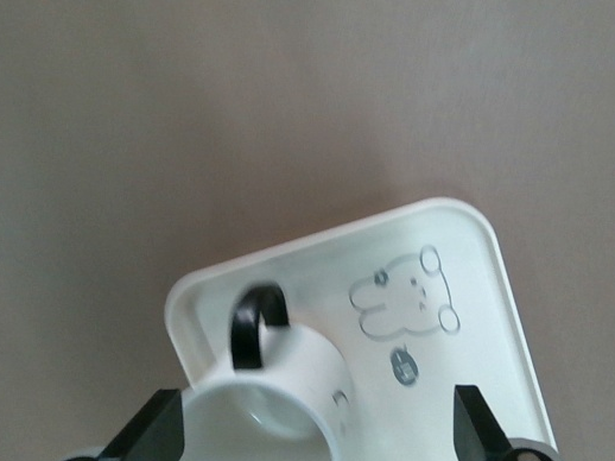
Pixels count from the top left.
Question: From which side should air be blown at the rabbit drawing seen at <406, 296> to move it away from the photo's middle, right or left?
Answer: left

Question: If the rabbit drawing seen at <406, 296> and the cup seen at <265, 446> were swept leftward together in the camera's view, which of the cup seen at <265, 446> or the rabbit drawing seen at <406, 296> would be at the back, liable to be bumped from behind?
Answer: the rabbit drawing

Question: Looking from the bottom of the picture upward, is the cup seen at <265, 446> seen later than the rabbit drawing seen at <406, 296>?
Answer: no

